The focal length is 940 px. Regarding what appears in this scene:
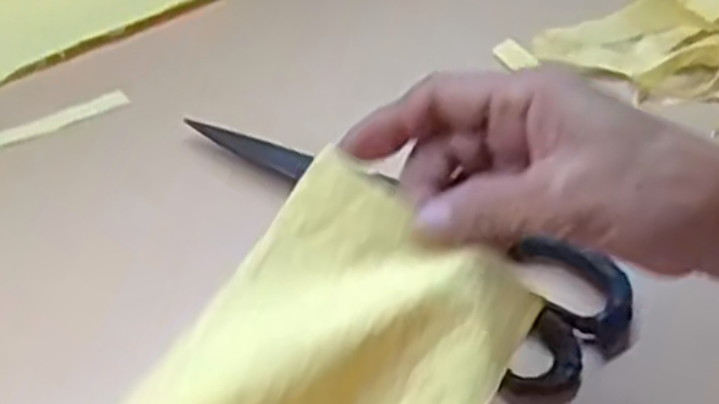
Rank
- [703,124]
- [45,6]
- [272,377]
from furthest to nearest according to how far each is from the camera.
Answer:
[45,6]
[703,124]
[272,377]

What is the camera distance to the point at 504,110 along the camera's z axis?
0.31 m

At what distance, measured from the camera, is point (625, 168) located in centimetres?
28.4

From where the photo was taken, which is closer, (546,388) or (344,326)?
(344,326)

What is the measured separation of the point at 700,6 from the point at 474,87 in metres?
0.30

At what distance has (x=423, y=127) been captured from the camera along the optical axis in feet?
1.06

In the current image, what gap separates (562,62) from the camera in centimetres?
50.3

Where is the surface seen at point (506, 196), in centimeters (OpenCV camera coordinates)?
(4.6, -0.2, 29.8)

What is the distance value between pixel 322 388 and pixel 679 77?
30.6cm

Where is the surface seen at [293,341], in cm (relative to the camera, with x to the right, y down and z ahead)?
(-2.0, 4.3, 29.2)

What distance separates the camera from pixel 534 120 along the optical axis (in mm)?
306

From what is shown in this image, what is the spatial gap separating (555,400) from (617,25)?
239 mm

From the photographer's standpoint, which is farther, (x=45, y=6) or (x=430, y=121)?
(x=45, y=6)

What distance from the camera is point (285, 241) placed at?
31.1 centimetres

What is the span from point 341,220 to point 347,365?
4.9cm

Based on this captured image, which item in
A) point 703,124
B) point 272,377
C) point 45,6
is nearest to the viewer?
point 272,377

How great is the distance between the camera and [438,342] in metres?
0.30

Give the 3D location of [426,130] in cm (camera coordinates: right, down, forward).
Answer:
(2.3, -2.5, 32.4)

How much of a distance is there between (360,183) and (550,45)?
9.13 inches

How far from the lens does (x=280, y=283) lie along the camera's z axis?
30.2 centimetres

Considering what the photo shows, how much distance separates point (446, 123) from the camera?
1.056 feet

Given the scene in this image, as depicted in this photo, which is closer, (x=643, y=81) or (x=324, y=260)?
(x=324, y=260)

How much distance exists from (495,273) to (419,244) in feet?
0.09
